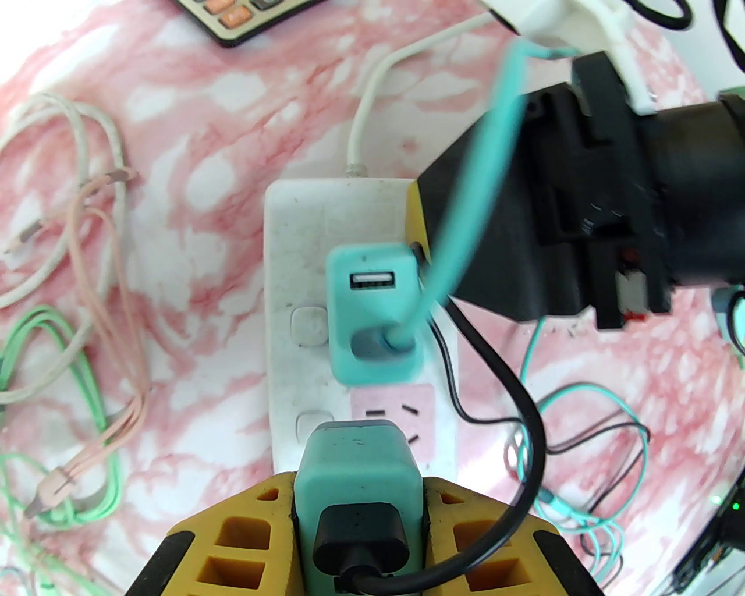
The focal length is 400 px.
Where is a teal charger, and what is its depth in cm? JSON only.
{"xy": [373, 288], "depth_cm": 11.2}
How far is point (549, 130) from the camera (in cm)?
9.0
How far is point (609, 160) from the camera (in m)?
0.07
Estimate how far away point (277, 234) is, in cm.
15.2
